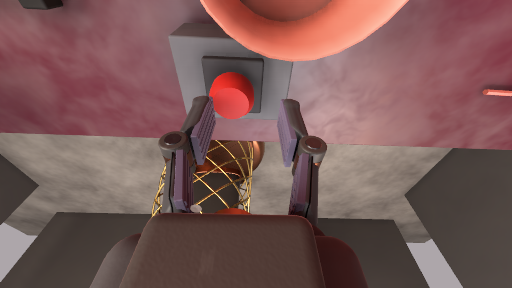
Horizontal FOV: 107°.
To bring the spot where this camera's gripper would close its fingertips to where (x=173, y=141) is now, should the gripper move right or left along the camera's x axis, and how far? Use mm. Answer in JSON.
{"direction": "left", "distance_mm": 35}

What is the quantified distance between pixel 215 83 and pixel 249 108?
32 millimetres

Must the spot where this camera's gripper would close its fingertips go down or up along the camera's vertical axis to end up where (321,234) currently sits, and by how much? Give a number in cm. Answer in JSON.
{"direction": "down", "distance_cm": 4.7}

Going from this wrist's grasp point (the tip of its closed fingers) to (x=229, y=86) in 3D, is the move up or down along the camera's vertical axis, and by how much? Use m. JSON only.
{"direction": "up", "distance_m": 0.027}

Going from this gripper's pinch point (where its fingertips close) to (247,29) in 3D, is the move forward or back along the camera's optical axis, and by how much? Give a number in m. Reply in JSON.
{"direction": "back", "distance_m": 0.020}

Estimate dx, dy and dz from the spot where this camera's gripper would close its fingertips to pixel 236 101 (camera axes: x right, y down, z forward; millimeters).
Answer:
(-8, -17, 12)

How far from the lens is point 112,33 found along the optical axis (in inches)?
7.31

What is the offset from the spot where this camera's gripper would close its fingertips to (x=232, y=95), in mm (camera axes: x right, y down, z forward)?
(-11, -21, 9)

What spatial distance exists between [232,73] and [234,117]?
34 millimetres

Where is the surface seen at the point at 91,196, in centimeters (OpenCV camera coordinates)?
(-150.3, 48.0, 176.1)

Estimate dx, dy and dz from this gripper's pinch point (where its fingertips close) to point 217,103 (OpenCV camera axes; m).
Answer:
(-0.023, -0.016, 0.014)

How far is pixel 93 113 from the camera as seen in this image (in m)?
0.249

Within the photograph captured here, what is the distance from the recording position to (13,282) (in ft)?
5.019

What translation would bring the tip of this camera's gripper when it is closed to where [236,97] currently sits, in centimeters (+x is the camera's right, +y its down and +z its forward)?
(-0.8, -2.0, 1.0)

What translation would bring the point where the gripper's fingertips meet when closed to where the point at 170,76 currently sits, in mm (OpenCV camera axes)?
(-88, -60, 80)

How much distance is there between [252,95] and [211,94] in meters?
0.032

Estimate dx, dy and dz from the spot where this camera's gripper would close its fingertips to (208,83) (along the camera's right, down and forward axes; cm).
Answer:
(-3.4, -3.6, 2.9)

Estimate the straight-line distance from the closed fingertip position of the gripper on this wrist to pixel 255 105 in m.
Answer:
0.049

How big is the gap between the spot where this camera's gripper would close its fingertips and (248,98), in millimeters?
23

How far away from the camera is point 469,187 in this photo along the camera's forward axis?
4.001 feet
